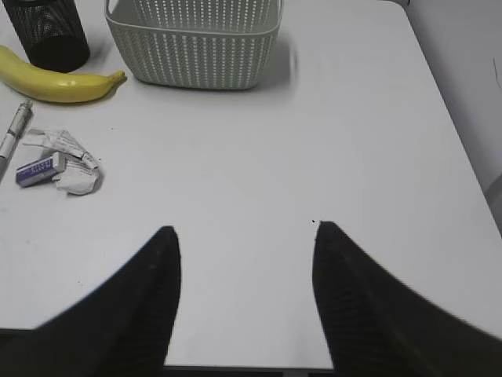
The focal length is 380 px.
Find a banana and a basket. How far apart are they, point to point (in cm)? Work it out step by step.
Banana: at (56, 82), depth ≈ 44.8 cm
Basket: at (195, 47), depth ≈ 43.1 cm
Gap in the image plane ≈ 16.7 cm
Depth gap = 44.8 − 43.1 = 1.7 cm
Straight-line distance = √(gap in the image plane² + depth gap²) = √(16.7² + 1.7²) = 16.8 cm
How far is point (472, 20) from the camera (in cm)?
56.6
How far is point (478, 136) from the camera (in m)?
0.465
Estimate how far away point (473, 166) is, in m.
0.456
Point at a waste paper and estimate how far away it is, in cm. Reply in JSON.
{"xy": [78, 181], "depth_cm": 39.6}
